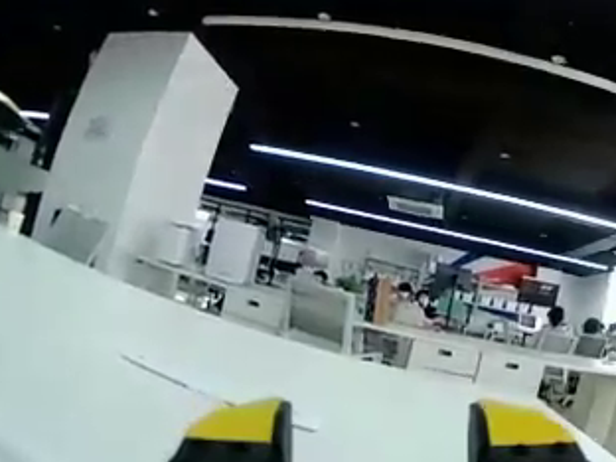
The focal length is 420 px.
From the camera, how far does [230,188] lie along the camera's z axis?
17.238 feet

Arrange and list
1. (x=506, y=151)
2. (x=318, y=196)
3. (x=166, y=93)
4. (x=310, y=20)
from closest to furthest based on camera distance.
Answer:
1. (x=310, y=20)
2. (x=166, y=93)
3. (x=506, y=151)
4. (x=318, y=196)

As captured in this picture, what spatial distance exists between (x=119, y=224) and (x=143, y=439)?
2952mm

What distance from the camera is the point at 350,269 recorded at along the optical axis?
477.5 cm

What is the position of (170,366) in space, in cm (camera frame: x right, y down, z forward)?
(-20.8, 19.7, 57.0)

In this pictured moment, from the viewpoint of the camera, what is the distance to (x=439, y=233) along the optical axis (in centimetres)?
458.5

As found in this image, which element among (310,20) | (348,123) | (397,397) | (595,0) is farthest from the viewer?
(348,123)

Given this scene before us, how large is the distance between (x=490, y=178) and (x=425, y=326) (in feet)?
7.130

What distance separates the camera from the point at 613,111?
2.553 m

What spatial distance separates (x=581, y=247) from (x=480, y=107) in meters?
2.384

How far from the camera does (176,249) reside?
2.856 meters

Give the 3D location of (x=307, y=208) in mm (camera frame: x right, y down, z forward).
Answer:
(-13, -271, 4994)

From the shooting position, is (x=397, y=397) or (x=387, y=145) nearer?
(x=397, y=397)

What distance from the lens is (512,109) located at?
3095 mm

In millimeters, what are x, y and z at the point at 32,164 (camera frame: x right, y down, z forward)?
(-2725, -609, 3375)

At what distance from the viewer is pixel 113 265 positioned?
9.683 ft

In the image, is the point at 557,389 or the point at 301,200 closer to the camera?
the point at 557,389

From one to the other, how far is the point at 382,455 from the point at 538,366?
216.5cm

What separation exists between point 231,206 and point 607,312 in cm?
489.1

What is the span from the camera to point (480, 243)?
4.469 m

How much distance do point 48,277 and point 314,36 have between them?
9.182 feet

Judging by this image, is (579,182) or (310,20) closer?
(310,20)

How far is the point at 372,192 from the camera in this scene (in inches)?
189.03
